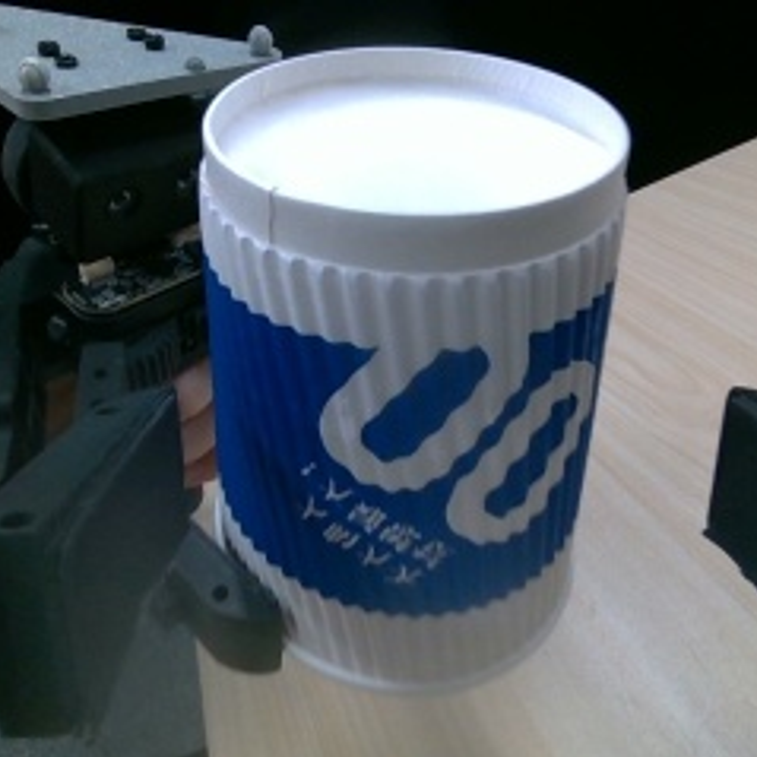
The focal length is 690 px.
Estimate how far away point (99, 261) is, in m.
0.17
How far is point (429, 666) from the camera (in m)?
0.12
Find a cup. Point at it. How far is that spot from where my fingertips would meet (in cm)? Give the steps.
Where the fingertips would meet: pixel (439, 419), depth ≈ 11.2 cm
Cup: pixel (413, 166), depth ≈ 9.2 cm
Ahead = object depth - fingertip depth = 9.2 - 11.2 = -2.0 cm
Right of the fingertips ≈ -0.5 cm
Down from the fingertips ≈ -3.5 cm
Distance = √(ahead² + right² + down²) = √((-2.0)² + (-0.5)² + (-3.5)²) = 4.1 cm
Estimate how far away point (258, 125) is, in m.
0.10
